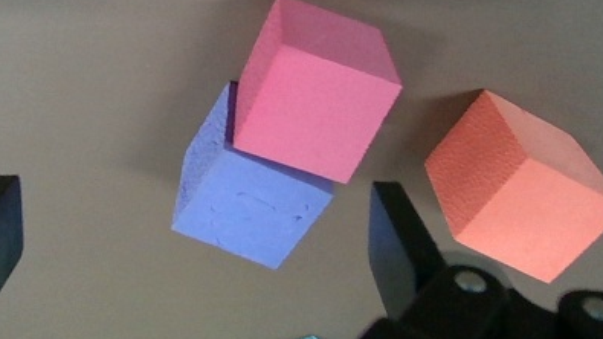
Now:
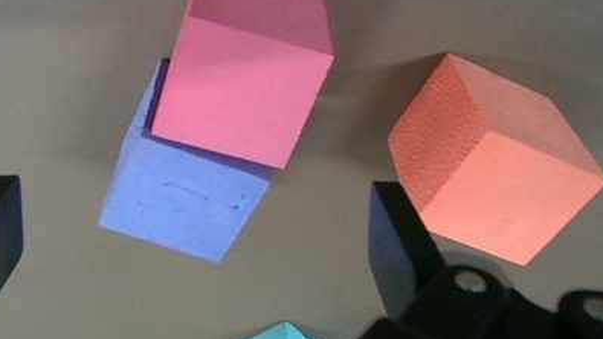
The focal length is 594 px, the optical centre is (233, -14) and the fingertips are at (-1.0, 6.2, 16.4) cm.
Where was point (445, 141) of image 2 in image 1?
[485, 166]
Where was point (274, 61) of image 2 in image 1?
[347, 88]
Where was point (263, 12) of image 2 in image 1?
[338, 44]
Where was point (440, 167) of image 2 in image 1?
[480, 189]
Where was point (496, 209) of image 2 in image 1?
[528, 230]
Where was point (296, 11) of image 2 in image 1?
[364, 45]
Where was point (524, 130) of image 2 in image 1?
[555, 160]
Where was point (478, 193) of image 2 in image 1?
[513, 214]
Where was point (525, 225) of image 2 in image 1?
[553, 245]
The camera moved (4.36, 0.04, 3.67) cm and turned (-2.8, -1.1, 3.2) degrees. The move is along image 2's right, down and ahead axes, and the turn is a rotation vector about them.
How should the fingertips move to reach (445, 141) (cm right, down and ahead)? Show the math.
Same point in image 1: (485, 166)
Lens distortion: small
Corrected for the turn = (485, 166) rotated by (2.8, 1.1, -3.2) degrees = (504, 122)
Shift in x = 504 - 445 = 59 px
Pixels from centre = 504 - 233 = 271 px
Depth = (focal length × move right - pixels from centre × move ahead) / shift = (594 × 4.36 - 271 × 3.67) / 59 = (2589.84 - 994.57) / 59 = 1595.27 / 59 = 27.0 cm
Right of the camera = (x - centre x) × depth / focal length = (445 - 233) × 27.0 / 594 = 9.6 cm
Down from the camera = (y - centre y) × depth / focal length = (141 - (-14)) × 27.0 / 594 = 7.0 cm
From the fingertips = (right, down, depth) - fingertips = (9.6, 7.0, 27.0) - (-1.0, 6.2, 16.4) = (10.6, 0.8, 10.6) cm
Between the fingers? no
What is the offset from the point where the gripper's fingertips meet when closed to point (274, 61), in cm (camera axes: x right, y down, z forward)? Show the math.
Same point in image 1: (347, 88)
Lens distortion: small
Corrected for the turn = (347, 88) rotated by (2.8, 1.1, -3.2) degrees = (363, 52)
Shift in x = 363 - 274 = 89 px
Pixels from centre = 363 - 233 = 130 px
Depth = (focal length × move right - pixels from centre × move ahead) / shift = (594 × 4.36 - 130 × 3.67) / 89 = (2589.84 - 477.1) / 89 = 2112.74 / 89 = 23.7 cm
Right of the camera = (x - centre x) × depth / focal length = (274 - 233) × 23.7 / 594 = 1.6 cm
Down from the camera = (y - centre y) × depth / focal length = (61 - (-14)) × 23.7 / 594 = 3.0 cm
From the fingertips = (right, down, depth) - fingertips = (1.6, 3.0, 23.7) - (-1.0, 6.2, 16.4) = (2.6, -3.2, 7.3) cm
Between the fingers? no
